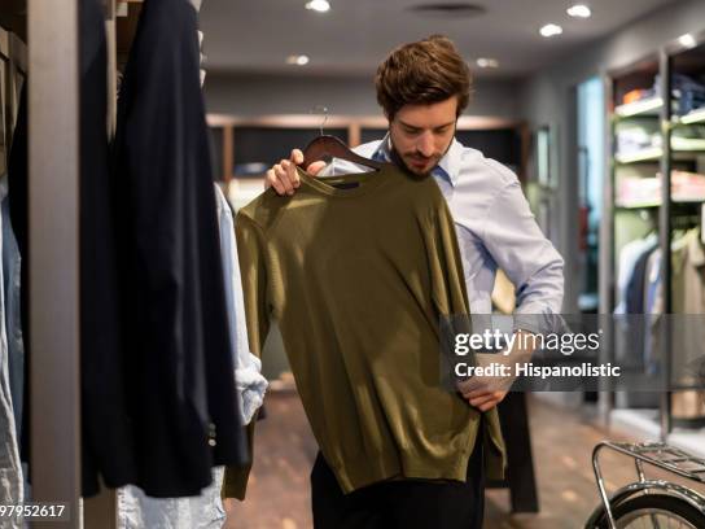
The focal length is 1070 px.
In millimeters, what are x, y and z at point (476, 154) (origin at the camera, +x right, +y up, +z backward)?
(254, 225, -2192)

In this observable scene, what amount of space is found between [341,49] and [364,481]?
2.74 m

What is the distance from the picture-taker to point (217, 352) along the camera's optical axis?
4.41ft

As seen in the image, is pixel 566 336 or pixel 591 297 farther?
pixel 591 297

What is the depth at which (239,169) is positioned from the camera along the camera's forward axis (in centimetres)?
472

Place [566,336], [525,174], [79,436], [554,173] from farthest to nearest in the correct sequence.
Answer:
[554,173] > [525,174] > [566,336] > [79,436]

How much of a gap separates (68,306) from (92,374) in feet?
0.29

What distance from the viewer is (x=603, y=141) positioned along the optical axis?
6.31 metres

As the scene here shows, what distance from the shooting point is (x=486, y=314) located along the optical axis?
208 centimetres

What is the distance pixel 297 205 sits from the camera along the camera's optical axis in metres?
2.10

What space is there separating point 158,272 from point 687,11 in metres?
4.75

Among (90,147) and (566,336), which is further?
(566,336)

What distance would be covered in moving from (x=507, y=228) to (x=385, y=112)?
0.33 metres

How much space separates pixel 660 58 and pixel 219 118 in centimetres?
237

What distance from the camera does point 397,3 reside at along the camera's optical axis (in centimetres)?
461

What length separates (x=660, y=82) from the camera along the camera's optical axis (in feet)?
18.8

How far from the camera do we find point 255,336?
2.08m

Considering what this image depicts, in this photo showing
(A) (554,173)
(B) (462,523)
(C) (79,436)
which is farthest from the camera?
(A) (554,173)

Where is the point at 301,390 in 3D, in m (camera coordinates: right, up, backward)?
(-0.10, -0.25, -2.09)

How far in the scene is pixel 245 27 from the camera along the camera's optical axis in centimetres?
441

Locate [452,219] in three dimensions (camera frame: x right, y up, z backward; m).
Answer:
(0.19, 0.09, -2.07)

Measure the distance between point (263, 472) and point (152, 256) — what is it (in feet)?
11.4

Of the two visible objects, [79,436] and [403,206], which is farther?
[403,206]
